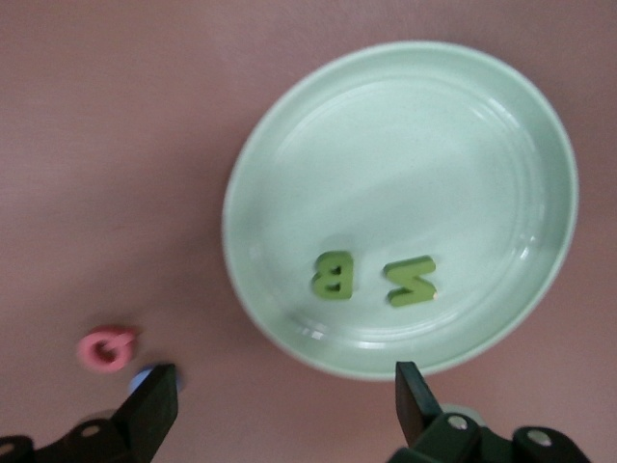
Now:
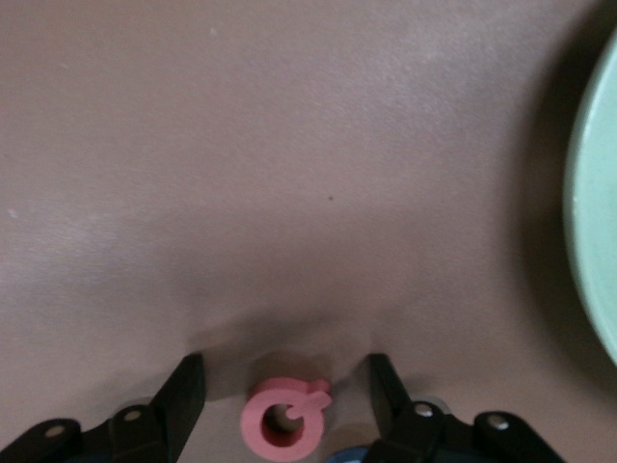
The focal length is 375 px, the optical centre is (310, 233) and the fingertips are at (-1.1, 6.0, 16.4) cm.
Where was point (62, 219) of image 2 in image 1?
out of view
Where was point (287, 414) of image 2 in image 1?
[106, 346]
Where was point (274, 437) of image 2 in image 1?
[98, 359]
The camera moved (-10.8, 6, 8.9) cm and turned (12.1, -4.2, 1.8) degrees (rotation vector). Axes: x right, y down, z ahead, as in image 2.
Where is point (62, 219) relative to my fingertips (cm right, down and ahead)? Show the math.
Same point in image 1: out of view, so can't triangulate
Depth ≈ 14.5 cm
Right of the camera = (x − centre x) × depth / focal length = (62 − 310) × 14.5 / 375 = -9.6 cm
Down from the camera = (y − centre y) × depth / focal length = (219 − 233) × 14.5 / 375 = -0.5 cm
Offset = (right, down, depth) − fingertips = (-9.6, -0.5, 14.5) − (-1.1, 6.0, 16.4) = (-8.5, -6.5, -1.9) cm
Would the fingertips close on that exact spot? no
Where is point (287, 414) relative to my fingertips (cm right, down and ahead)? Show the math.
Same point in image 1: (106, 346)
Lens distortion: small
Without the rotation = (106, 346) rotated by (-12.1, 4.2, -1.8) degrees = (129, 440)
Shift in x = 129 − 287 = -158 px
Pixels from centre = 129 − 310 = -181 px
Depth = (focal length × move right − pixels from centre × move ahead) / shift = (375 × (-10.8) − (-181) × 8.9) / (-158) = (-4050 − (-1610.9)) / (-158) = -2439.1 / (-158) = 15.4 cm
Right of the camera = (x − centre x) × depth / focal length = (287 − 310) × 15.4 / 375 = -0.9 cm
Down from the camera = (y − centre y) × depth / focal length = (414 − 233) × 15.4 / 375 = 7.4 cm
Offset = (right, down, depth) − fingertips = (-0.9, 7.4, 15.4) − (-1.1, 6.0, 16.4) = (0.2, 1.4, -1.0) cm
Would the fingertips close on that exact spot? maybe
